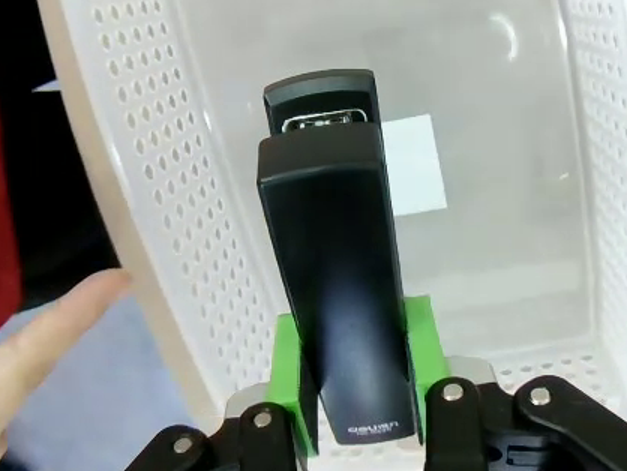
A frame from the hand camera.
Please determine how far apart the small white label @ 414,176 and the small stiff black stapler @ 321,165 are. Use cm. Number only. -> 16.9
depth from camera for the small white label @ 414,176
Use cm. Number only. -> 27.1
Before I do anything, I need to know how wide the small stiff black stapler @ 321,165 is. Use cm. Number only. -> 2.6
